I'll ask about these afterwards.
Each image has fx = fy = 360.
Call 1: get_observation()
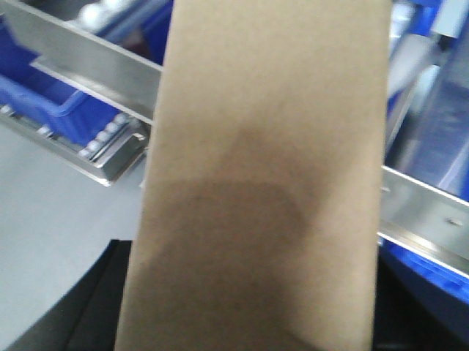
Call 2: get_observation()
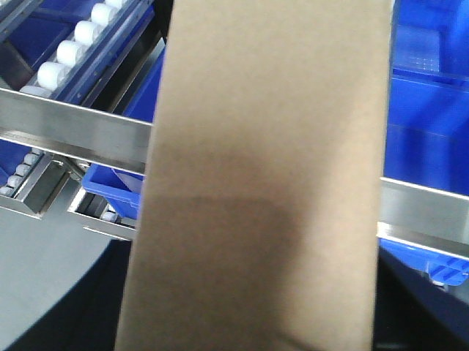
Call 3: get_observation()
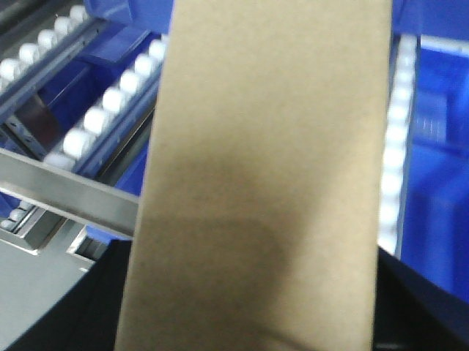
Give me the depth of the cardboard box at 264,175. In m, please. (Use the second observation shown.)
Its depth is about 0.08 meters.
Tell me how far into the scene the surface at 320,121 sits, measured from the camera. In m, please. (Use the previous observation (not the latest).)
It's about 0.08 meters away.
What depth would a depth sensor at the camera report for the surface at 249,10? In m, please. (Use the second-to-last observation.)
0.09 meters.
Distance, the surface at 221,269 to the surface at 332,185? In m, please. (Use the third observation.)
Somewhere around 0.03 meters.
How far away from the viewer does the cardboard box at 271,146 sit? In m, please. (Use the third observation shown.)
That's 0.08 meters.
